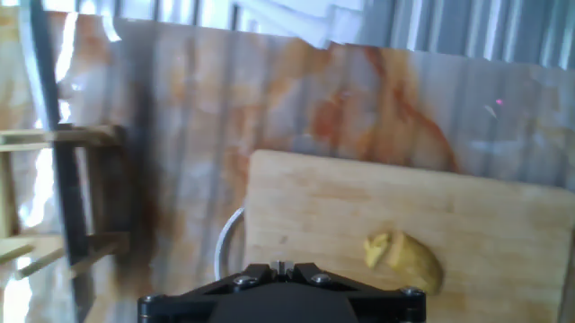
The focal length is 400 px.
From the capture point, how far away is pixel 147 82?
16.52 inches

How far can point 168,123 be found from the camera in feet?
1.387

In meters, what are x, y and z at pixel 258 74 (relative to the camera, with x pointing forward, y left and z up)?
(0.420, 0.033, 0.087)

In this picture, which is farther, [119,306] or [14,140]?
[119,306]

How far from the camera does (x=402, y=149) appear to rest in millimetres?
426

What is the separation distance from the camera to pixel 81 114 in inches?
16.59

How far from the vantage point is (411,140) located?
16.74 inches

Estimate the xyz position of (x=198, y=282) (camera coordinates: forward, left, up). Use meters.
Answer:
(0.435, 0.098, -0.133)

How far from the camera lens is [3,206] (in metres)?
0.421

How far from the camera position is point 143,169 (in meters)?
0.426

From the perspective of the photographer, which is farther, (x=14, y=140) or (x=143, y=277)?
(x=143, y=277)

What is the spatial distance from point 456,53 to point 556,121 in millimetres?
126

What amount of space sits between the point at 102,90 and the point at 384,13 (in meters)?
0.299

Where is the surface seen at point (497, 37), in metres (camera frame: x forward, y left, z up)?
(0.420, -0.213, 0.124)

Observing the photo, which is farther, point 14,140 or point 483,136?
point 483,136

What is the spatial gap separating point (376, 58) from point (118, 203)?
309 mm

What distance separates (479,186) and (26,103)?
470mm

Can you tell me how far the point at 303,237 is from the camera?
414 millimetres

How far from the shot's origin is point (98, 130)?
411 millimetres

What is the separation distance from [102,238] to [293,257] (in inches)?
7.76

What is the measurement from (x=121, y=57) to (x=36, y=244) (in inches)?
8.28
